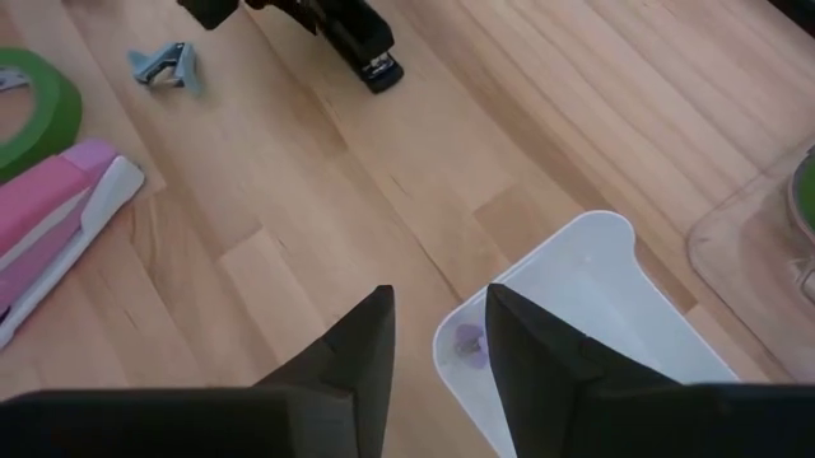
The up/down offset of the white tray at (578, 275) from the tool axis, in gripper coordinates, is 8 centimeters down.
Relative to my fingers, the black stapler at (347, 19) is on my left.
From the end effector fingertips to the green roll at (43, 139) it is 38 centimeters.
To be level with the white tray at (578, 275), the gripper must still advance 18 centimeters.
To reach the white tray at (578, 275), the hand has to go right.
